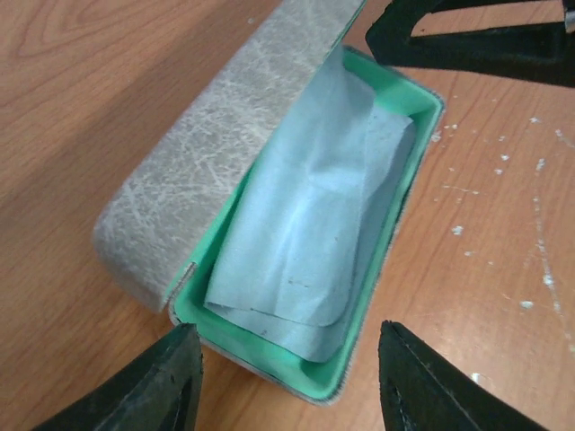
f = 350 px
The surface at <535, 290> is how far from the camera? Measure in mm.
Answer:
170 mm
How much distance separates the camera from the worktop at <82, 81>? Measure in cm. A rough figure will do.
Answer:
16 cm
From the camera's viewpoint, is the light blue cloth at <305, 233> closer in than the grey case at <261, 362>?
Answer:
no
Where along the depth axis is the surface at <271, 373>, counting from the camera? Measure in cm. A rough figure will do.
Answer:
12 cm
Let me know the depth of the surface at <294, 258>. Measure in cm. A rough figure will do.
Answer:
14 cm
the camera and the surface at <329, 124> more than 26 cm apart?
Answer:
no
